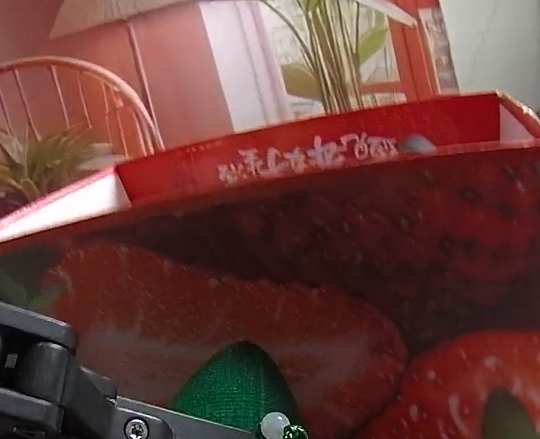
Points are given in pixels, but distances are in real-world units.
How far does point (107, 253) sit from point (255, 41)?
2.319ft

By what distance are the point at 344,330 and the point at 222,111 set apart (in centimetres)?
71.7

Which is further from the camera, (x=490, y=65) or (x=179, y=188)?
(x=490, y=65)

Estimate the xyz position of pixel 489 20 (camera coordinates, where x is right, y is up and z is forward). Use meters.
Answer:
(0.519, 0.503, 1.229)

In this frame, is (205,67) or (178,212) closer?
(178,212)

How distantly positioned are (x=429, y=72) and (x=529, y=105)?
535mm

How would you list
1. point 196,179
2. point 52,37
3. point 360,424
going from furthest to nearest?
point 52,37
point 196,179
point 360,424

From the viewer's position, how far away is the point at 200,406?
0.521 ft

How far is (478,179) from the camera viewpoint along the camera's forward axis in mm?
156

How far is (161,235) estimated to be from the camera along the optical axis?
196 mm

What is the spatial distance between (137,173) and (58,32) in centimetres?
47.4

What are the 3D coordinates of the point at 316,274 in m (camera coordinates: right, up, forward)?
(0.015, -0.018, 0.181)

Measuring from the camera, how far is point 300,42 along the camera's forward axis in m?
0.858

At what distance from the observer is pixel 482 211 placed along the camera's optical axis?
15.8 centimetres

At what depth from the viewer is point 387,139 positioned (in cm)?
38.2

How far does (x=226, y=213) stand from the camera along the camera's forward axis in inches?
7.28

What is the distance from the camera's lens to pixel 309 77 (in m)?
0.872

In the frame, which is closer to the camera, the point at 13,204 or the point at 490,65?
the point at 13,204

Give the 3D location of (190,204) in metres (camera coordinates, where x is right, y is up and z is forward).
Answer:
(-0.026, 0.005, 0.188)

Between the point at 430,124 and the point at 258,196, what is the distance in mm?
229

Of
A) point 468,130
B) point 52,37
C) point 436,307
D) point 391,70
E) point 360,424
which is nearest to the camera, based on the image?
point 436,307

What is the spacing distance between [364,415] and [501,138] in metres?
0.239

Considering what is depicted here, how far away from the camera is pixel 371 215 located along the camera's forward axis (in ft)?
0.556
